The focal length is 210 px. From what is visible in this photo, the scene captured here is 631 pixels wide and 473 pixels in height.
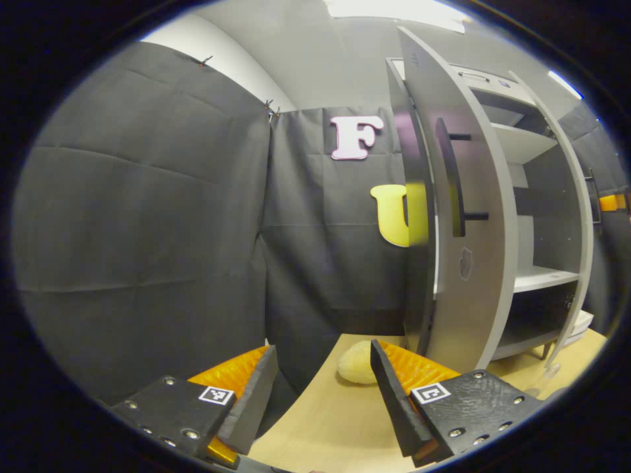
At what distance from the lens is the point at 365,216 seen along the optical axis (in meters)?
0.868

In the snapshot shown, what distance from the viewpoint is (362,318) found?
32.92 inches

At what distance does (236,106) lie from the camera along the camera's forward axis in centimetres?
83.2

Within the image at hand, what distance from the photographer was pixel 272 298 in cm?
89.1

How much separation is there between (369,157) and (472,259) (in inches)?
34.68

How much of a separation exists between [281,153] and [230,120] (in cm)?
34.0

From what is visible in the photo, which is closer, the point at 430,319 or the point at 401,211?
the point at 430,319

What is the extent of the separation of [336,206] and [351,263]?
287mm

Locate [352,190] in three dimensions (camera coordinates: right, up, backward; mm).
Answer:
(165, 236, -909)

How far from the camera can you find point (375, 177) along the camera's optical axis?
2.949 feet

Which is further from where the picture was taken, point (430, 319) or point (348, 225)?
point (348, 225)

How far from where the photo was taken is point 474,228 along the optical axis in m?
0.188

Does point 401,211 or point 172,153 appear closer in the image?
point 172,153

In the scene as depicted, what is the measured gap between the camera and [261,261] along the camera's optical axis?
890 millimetres

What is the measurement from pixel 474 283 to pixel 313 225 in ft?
2.475

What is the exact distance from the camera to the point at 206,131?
2.219ft

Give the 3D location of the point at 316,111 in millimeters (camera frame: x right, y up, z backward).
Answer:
(0, 864, -1067)
